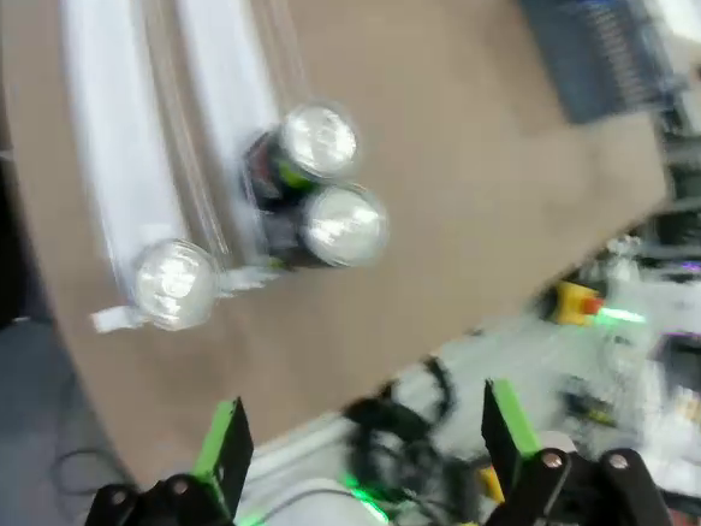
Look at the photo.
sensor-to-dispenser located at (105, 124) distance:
13 in
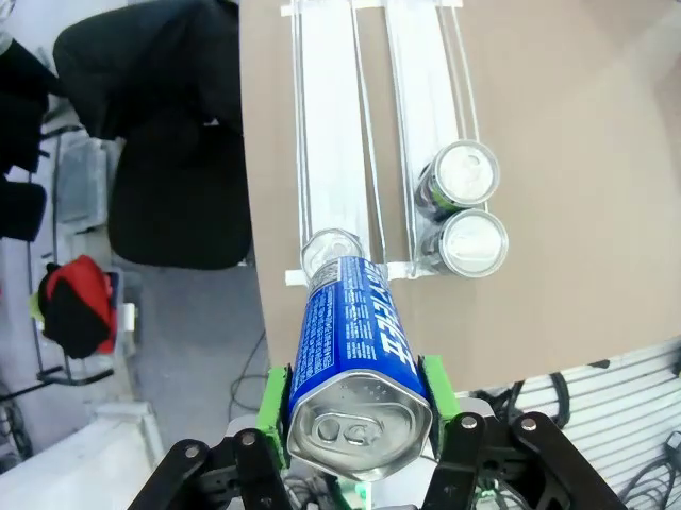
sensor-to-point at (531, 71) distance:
17 in
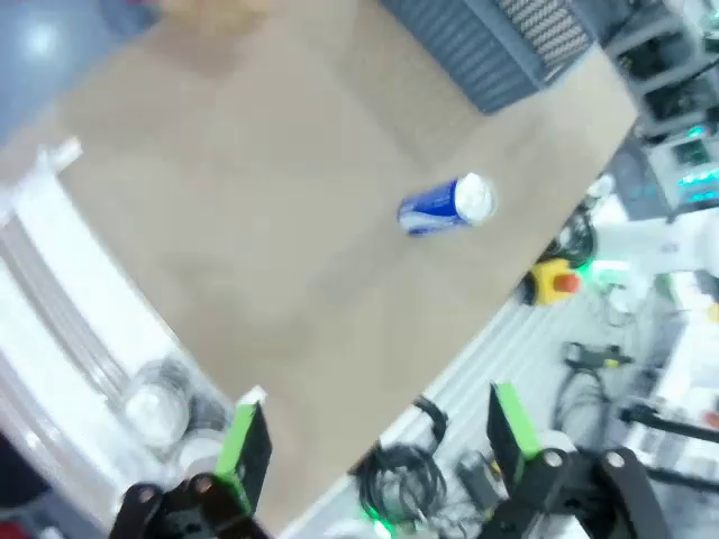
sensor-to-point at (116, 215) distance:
15 in
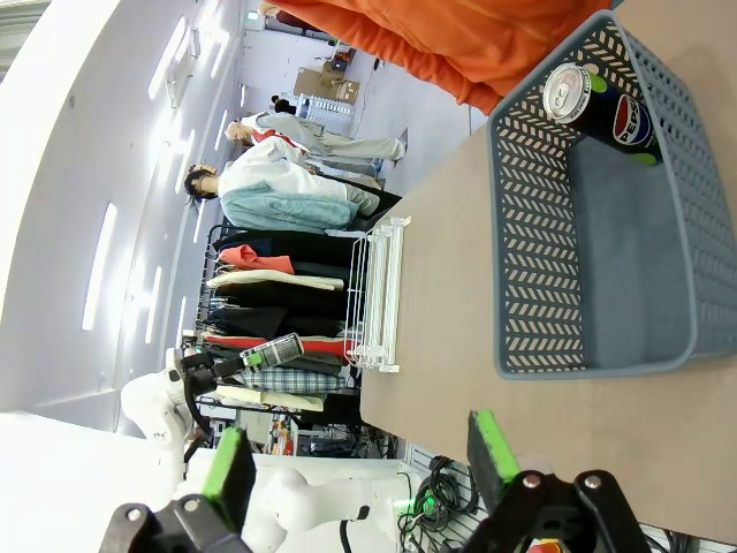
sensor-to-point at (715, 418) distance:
11 in
